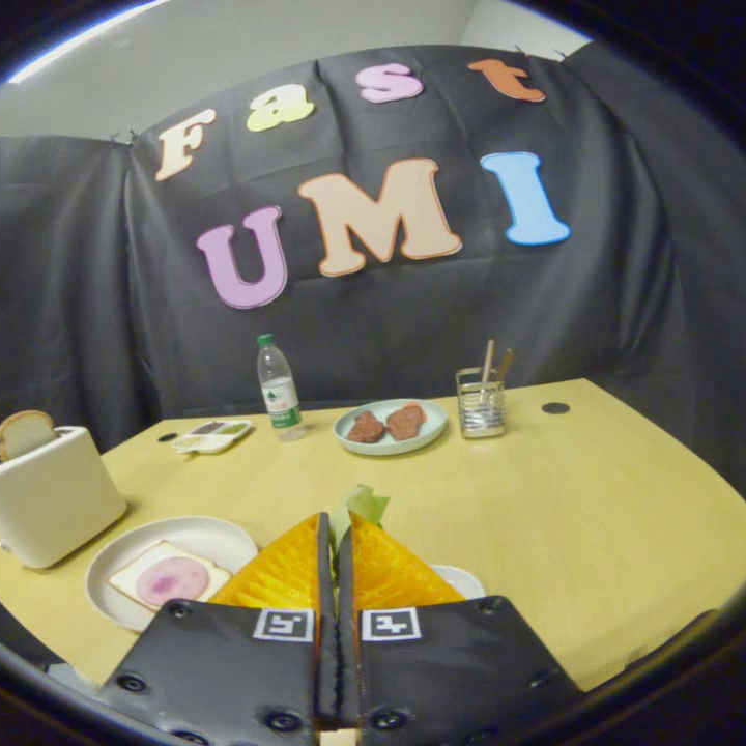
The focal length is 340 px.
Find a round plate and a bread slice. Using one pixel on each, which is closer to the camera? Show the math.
Round plate: at (390, 447), depth ≈ 52.4 cm
Bread slice: at (164, 550), depth ≈ 29.9 cm
Compare the depths: 29.9 < 52.4
Closer to the camera: bread slice
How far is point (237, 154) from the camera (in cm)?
83.0
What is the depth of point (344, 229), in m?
0.828
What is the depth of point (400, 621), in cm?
6.2
